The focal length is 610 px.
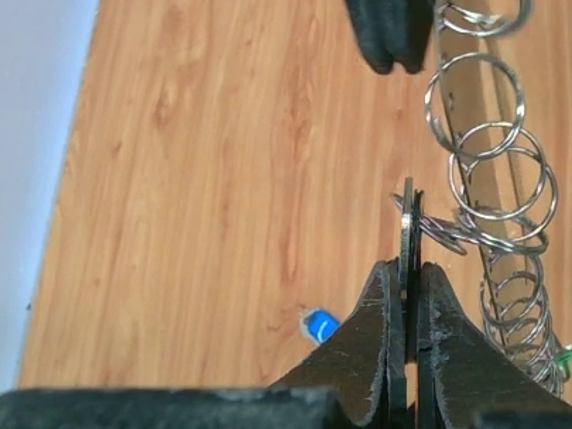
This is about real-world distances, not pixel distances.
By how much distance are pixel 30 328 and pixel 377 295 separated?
690mm

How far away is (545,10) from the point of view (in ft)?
1.476

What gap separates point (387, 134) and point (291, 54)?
15.1 centimetres

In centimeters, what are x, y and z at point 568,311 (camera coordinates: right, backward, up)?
(18.8, -38.3, -6.6)

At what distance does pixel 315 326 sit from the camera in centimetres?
50.3

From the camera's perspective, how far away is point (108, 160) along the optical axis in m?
0.733

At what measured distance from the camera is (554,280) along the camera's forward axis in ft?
1.294

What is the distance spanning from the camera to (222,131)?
63.4 cm

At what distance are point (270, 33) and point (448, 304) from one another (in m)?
0.559

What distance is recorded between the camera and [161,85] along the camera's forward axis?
0.714 meters

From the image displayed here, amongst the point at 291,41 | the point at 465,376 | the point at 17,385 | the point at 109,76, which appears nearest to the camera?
the point at 465,376

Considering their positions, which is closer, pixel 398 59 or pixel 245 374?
pixel 398 59

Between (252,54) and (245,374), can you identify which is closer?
(245,374)

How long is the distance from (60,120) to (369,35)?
735 mm

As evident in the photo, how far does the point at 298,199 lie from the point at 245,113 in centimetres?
12.2

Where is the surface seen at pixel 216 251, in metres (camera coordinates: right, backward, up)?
(-0.061, -0.595, -0.035)

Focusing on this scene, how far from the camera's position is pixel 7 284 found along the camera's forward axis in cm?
75.1

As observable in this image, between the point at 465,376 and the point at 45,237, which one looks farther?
the point at 45,237

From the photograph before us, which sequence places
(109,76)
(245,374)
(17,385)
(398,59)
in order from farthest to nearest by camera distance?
1. (109,76)
2. (17,385)
3. (245,374)
4. (398,59)

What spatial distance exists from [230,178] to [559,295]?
1.097ft

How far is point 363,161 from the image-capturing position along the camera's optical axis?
51.9cm

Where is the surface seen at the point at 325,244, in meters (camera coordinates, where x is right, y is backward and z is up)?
(0.035, -0.521, -0.026)

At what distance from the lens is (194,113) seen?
66.8cm
